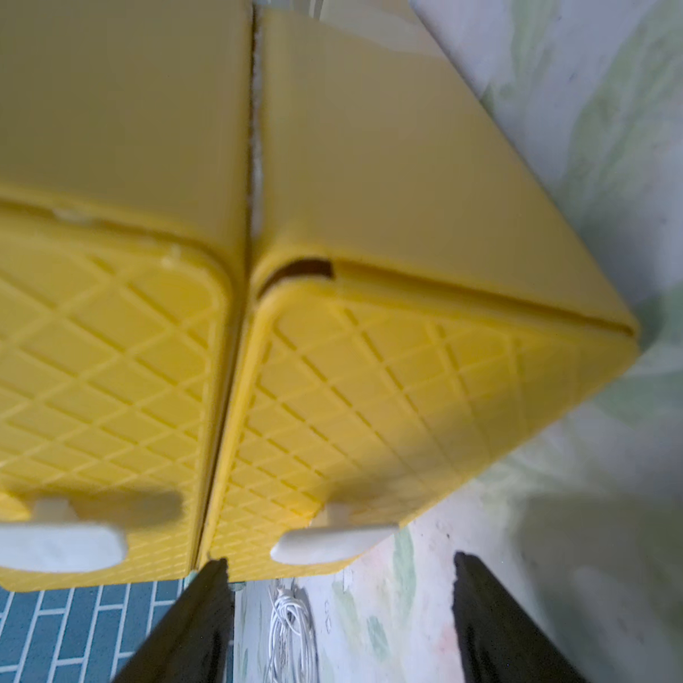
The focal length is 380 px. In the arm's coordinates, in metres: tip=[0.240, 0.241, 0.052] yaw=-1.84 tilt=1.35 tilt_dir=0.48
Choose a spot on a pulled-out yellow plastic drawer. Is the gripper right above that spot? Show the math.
Pulled-out yellow plastic drawer: at (437, 323)
Where the gripper would land: (483, 565)
Gap right in the picture ≈ 0.057 m (measured parallel to the ground, though from here the point appears left of the landing spot)
Gap up in the picture ≈ 0.038 m
Picture right, in the arm's axes = (cos(yaw), sin(yaw)) = (cos(-1.84), sin(-1.84)) = (-0.266, -0.964)
Picture up, in the arm's axes = (-sin(yaw), cos(yaw)) = (0.964, -0.266)
Move = gap right × picture right + gap up × picture up = 0.057 × (-0.266, -0.964) + 0.038 × (0.964, -0.266) = (0.021, -0.065) m
New position = tip + move = (0.240, 0.241) + (0.021, -0.065) = (0.261, 0.176) m
Length of the move = √(0.021² + (-0.065)²) = 0.068 m
Lined up (within 0.02 m)? 0.068 ≥ 0.02, so no
